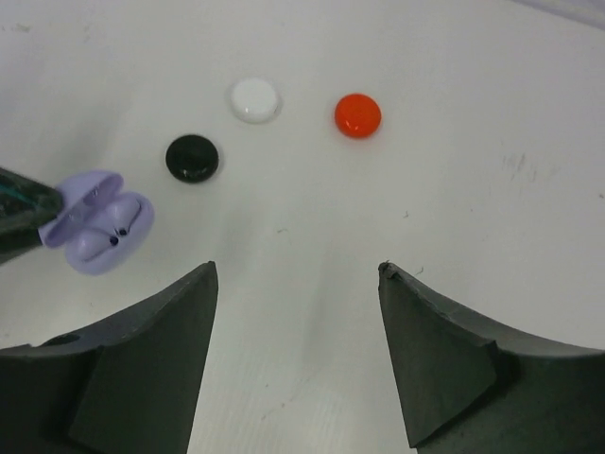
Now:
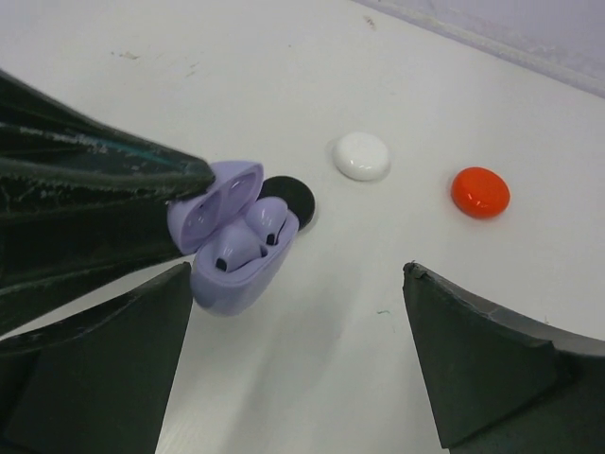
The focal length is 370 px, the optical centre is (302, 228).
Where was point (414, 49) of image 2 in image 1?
out of view
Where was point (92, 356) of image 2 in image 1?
on the gripper
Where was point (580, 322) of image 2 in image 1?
[433, 210]
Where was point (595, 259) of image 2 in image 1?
[451, 157]
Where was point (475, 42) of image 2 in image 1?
out of view
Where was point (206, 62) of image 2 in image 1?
[99, 23]
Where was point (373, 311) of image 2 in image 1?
[275, 231]
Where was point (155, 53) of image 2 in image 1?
[45, 20]
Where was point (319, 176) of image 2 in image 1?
[221, 125]
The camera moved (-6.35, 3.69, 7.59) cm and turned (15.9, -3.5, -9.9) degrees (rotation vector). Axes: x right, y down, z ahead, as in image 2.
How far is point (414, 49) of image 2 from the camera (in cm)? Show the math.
In image 1: out of view, so can't triangulate
Depth by eye ≈ 44.7 cm
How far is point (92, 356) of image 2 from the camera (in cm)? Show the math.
In image 1: it moves with the camera, so can't triangulate
Depth by eye ≈ 7.7 cm
